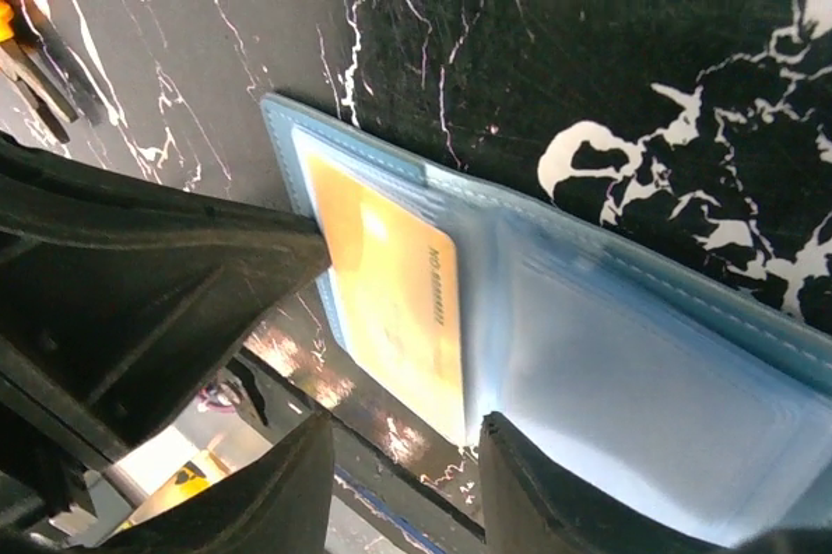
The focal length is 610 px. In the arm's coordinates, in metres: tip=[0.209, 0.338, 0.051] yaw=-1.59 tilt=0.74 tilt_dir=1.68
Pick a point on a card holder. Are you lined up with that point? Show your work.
Card holder: at (713, 412)
Spot straight below the gripper: (464, 360)
Gap right in the picture ≈ 0.053 m
Gap up in the picture ≈ 0.037 m (as if seen from straight overhead; perspective puts the point's pixel below the landing spot)
Picture right, in the arm's axes = (cos(yaw), sin(yaw)) = (cos(-1.59), sin(-1.59)) = (-0.019, -1.000)
Picture up, in the arm's axes = (-sin(yaw), cos(yaw)) = (1.000, -0.019)
Move = gap right × picture right + gap up × picture up = 0.053 × (-0.019, -1.000) + 0.037 × (1.000, -0.019) = (0.036, -0.054) m
Target = tip + move = (0.209, 0.338) + (0.036, -0.054) = (0.245, 0.284) m
Distance to move = √(0.036² + (-0.054)²) = 0.065 m
Lined up (within 0.02 m)? 0.065 ≥ 0.02, so no
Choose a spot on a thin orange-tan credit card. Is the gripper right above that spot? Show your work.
Thin orange-tan credit card: at (392, 255)
Spot straight below the gripper: (464, 360)
Gap right in the picture ≈ -0.027 m
Gap up in the picture ≈ 0.019 m
Picture right, in the arm's axes = (cos(yaw), sin(yaw)) = (cos(-1.59), sin(-1.59)) = (-0.019, -1.000)
Picture up, in the arm's axes = (-sin(yaw), cos(yaw)) = (1.000, -0.019)
Move = gap right × picture right + gap up × picture up = -0.027 × (-0.019, -1.000) + 0.019 × (1.000, -0.019) = (0.020, 0.027) m
Target = tip + move = (0.209, 0.338) + (0.020, 0.027) = (0.229, 0.365) m
Distance to move = √(0.020² + 0.027²) = 0.034 m
Lined up (within 0.02 m)? 0.034 ≥ 0.02, so no
